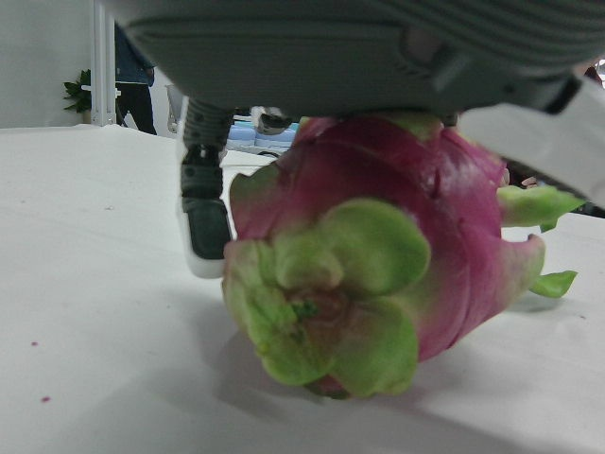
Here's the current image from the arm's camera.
Point to the fruit.
Answer: (378, 273)
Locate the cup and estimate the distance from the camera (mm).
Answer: The camera can't see the cup from here.
Depth-wise, which is further back, the surface at (334, 62) or the surface at (521, 432)?
Answer: My answer is the surface at (521, 432).
